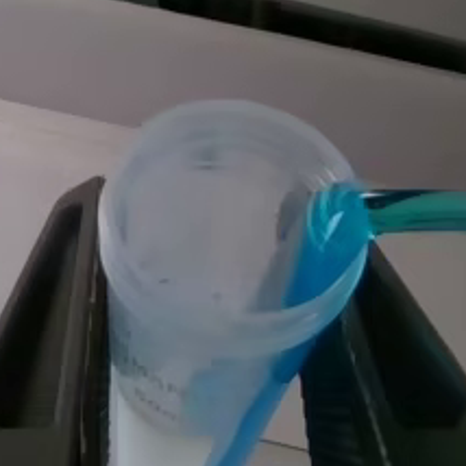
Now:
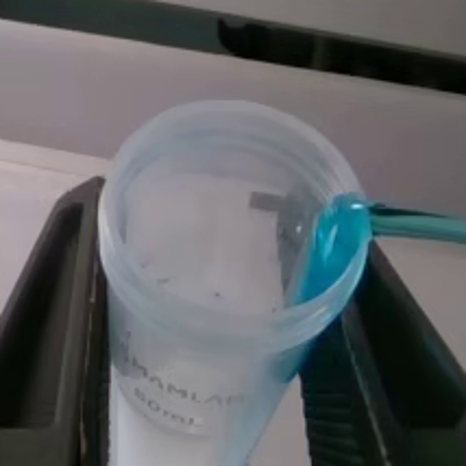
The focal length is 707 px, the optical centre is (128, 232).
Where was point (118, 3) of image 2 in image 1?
out of view
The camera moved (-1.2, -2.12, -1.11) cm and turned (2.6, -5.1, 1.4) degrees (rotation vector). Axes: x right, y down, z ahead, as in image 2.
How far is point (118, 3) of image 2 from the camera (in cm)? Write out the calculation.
Match in image 1: out of view, so can't triangulate
Depth by eye: about 156.5 cm
